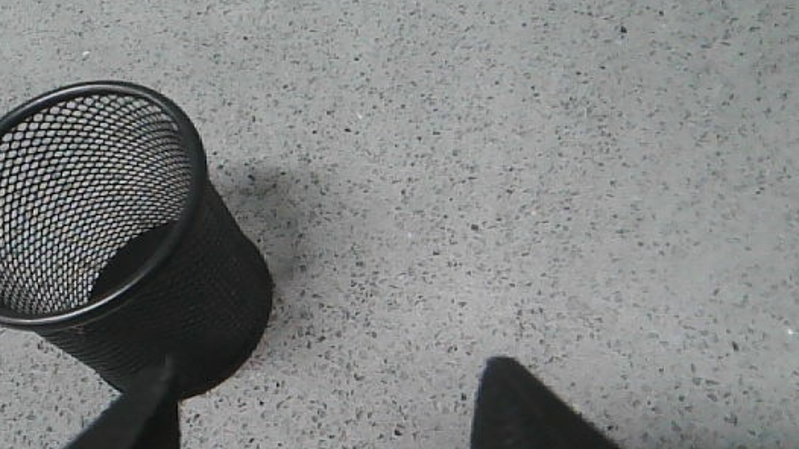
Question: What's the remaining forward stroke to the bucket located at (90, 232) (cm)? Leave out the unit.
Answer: 19.2

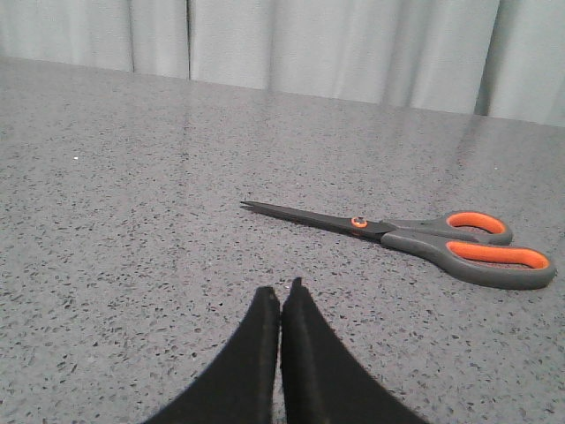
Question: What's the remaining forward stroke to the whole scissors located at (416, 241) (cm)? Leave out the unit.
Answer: 14.8

